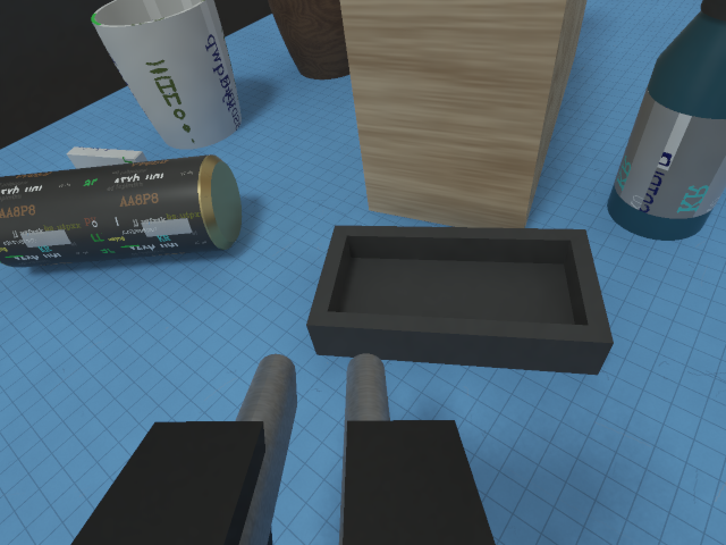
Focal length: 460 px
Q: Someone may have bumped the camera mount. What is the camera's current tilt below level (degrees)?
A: 47 degrees
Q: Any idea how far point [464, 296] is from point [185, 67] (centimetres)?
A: 24.2 cm
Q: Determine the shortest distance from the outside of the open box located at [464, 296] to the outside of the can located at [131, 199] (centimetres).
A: 6.1 cm
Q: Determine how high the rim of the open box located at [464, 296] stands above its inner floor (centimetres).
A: 1.6 cm
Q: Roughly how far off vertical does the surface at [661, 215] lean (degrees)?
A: 1 degree
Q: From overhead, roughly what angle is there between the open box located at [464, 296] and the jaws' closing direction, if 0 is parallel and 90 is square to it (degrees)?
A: 9 degrees
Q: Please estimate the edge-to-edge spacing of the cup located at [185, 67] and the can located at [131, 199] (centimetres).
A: 7.6 cm
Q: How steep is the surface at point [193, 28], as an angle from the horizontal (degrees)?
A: 89 degrees
